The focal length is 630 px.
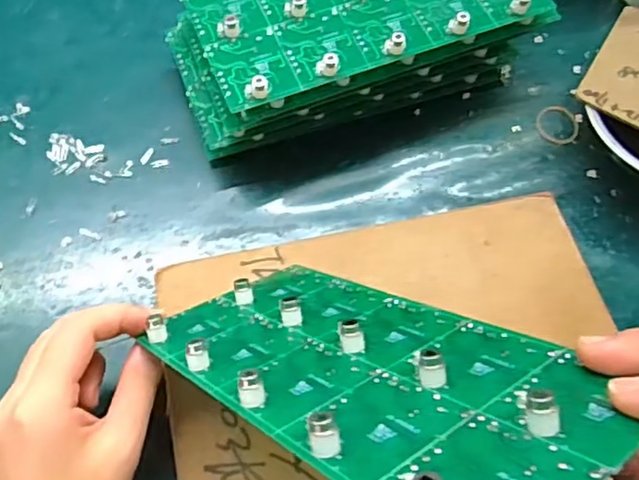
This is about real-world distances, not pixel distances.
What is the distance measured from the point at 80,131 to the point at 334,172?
0.604 ft

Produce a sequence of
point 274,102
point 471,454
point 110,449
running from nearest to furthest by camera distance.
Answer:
point 471,454 < point 110,449 < point 274,102

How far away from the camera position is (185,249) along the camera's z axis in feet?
1.341

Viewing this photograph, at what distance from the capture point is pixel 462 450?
0.197 metres

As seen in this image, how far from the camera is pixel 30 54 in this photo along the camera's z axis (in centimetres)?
47.1

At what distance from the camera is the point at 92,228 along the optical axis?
41.1 centimetres

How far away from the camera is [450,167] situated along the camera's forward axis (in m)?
0.442

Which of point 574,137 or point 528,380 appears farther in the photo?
point 574,137

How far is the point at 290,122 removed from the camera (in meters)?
0.416

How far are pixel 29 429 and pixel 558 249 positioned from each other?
0.310m

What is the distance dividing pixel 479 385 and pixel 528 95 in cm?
30.7

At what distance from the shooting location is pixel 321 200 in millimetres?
430

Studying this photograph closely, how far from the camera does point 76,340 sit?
294 mm

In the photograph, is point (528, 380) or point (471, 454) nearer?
point (471, 454)

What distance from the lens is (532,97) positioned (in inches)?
18.48

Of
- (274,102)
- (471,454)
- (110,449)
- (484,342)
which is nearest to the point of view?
(471,454)

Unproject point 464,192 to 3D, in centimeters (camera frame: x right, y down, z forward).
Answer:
(10.1, -3.5, 43.7)

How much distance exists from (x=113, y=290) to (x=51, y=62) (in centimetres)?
19.9

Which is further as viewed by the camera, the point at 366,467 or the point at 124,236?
the point at 124,236

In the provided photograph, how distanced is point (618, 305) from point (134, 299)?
0.303m

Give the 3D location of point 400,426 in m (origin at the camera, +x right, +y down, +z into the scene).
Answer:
(0.026, 0.060, 0.214)

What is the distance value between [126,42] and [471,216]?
0.295 metres

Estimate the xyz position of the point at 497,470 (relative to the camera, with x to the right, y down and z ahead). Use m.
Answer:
(0.050, 0.064, 0.186)
